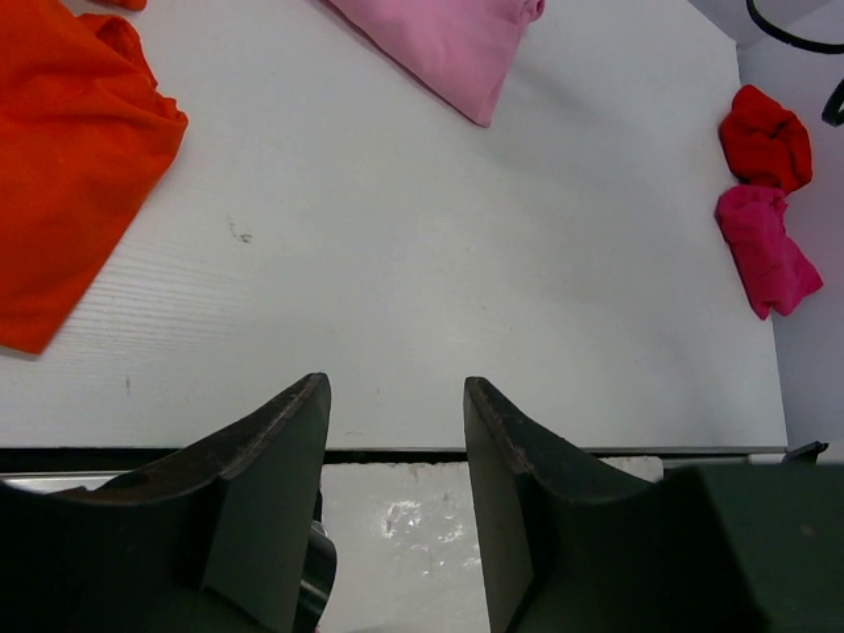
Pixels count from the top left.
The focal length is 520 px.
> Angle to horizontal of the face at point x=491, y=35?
3°
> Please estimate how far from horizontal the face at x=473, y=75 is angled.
25°
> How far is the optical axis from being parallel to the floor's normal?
36°
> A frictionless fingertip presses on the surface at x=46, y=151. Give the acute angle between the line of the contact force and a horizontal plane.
74°
